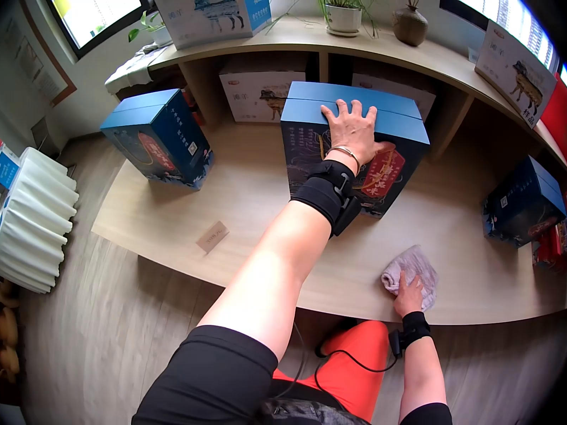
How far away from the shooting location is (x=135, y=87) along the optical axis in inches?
25.43

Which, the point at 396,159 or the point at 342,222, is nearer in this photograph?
the point at 342,222

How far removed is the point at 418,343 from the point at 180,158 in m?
0.809

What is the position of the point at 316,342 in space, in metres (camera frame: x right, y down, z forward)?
(0.159, 0.577, 0.840)

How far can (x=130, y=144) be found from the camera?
21.98 inches

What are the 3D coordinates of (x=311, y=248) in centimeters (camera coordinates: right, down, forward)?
(3.3, 4.3, 25.5)

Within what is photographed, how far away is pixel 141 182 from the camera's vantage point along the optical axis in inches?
31.68

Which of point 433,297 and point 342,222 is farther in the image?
point 433,297

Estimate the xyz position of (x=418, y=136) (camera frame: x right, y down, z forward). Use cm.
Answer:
(26.7, -14.9, 34.9)

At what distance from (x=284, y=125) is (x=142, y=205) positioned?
70.2 centimetres

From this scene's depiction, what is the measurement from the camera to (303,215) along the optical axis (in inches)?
10.05

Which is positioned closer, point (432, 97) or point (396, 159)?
point (396, 159)

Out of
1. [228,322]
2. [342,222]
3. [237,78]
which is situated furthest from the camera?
[237,78]

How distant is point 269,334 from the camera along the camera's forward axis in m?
0.168

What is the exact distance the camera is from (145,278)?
1044 millimetres

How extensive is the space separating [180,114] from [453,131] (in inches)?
36.42

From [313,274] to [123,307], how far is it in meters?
1.212

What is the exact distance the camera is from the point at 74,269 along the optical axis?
111.7cm

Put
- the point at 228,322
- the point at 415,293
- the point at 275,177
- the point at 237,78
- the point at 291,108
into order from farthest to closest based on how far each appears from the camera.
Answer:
the point at 275,177
the point at 237,78
the point at 415,293
the point at 291,108
the point at 228,322

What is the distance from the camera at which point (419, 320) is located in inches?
14.81

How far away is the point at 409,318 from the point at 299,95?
55.5 cm

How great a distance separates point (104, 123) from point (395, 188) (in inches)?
36.41

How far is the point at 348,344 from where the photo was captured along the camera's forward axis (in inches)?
18.28
